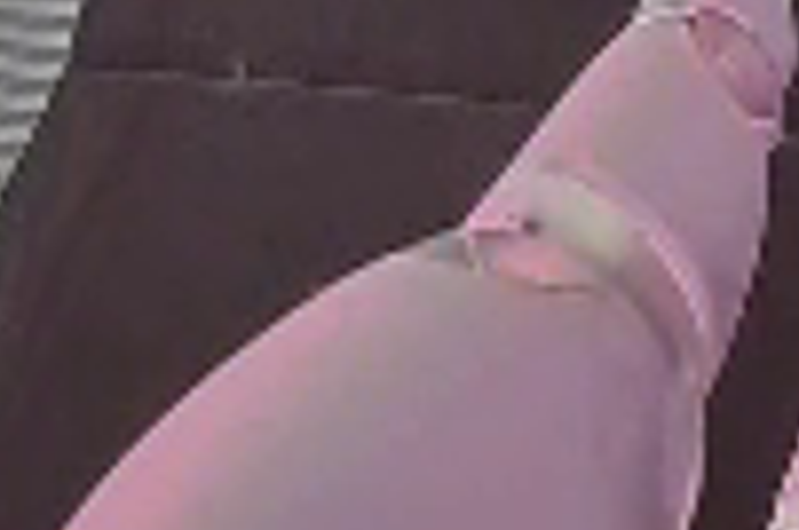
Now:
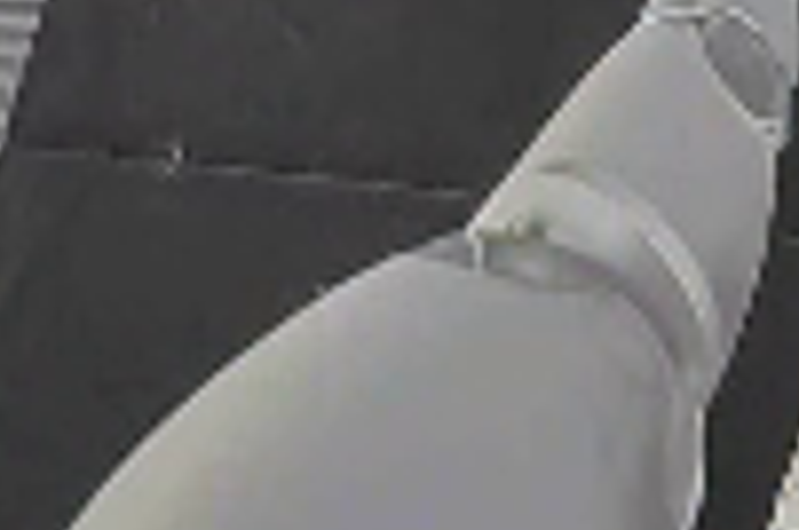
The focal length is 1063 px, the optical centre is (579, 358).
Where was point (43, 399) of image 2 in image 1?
[110, 313]
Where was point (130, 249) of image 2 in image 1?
[195, 165]
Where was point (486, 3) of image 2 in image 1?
out of view
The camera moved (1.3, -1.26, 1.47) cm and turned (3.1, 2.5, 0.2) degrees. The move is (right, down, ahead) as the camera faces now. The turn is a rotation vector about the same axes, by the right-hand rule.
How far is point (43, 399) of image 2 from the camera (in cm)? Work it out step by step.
In image 1: (110, 313)
Lens distortion: too large to triangulate
Depth by eye: about 93.2 cm
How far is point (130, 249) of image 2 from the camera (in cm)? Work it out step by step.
In image 1: (195, 165)
Lens distortion: too large to triangulate
Depth by eye: about 95.9 cm
